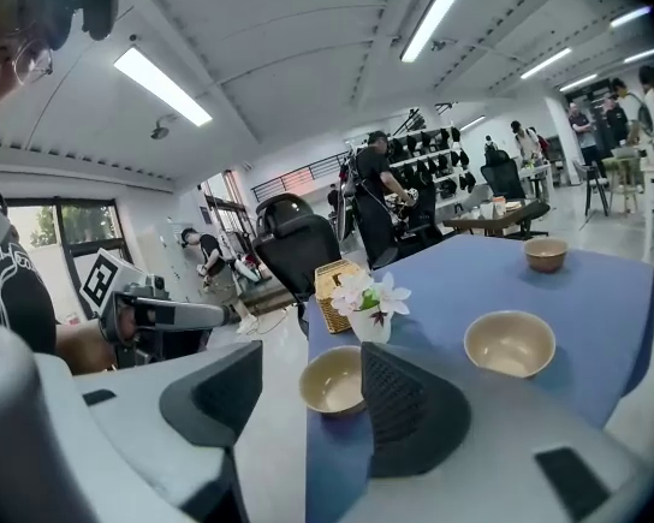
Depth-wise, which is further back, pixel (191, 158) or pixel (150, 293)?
pixel (191, 158)
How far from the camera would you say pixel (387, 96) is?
2.66 m
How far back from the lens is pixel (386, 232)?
1.59 m
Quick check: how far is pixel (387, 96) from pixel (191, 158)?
3.78 m
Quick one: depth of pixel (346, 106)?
2.71 m
